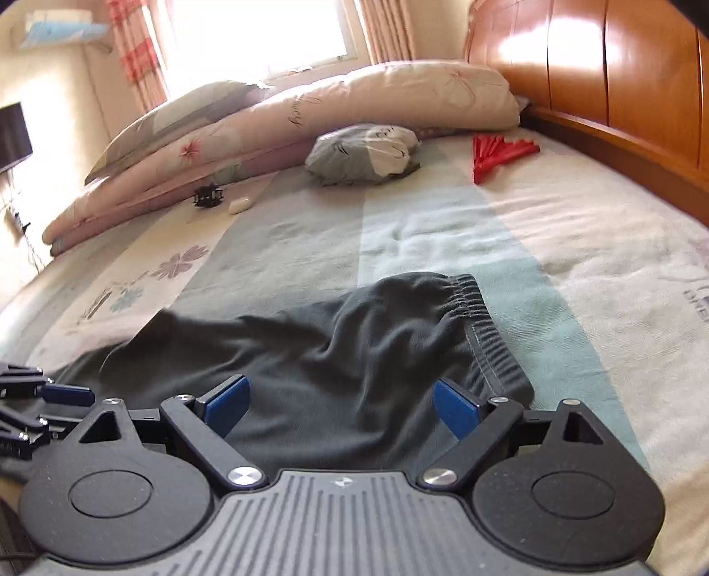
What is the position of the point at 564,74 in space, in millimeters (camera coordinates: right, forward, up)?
(525, 507, 549)

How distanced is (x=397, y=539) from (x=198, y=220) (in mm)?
748

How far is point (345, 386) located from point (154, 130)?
1.079 m

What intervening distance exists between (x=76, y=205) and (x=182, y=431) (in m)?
1.424

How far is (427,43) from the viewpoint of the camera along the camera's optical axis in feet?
5.757

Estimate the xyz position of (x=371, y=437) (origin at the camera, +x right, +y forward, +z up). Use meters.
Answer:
(0.015, 0.177, -0.075)

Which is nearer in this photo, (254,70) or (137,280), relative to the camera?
(137,280)

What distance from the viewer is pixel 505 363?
0.539 feet

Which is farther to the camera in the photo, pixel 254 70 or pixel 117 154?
pixel 254 70

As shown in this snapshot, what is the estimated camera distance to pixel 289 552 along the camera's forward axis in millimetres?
39

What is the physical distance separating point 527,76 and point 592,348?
94.1cm

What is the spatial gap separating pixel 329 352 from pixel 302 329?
35 mm

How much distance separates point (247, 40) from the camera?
1.929 meters

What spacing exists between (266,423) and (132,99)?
312.5cm

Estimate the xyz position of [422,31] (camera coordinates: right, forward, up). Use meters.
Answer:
(0.551, 1.698, 1.942)

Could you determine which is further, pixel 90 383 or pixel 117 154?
pixel 117 154

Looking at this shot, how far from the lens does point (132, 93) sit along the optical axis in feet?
6.452

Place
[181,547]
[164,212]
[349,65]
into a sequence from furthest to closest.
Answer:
[349,65] > [164,212] > [181,547]

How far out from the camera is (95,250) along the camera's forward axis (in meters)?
0.809

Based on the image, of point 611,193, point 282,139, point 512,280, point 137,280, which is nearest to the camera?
point 512,280

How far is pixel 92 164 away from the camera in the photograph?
184.5 cm

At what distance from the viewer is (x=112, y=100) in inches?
73.66

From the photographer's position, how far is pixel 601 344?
0.580ft
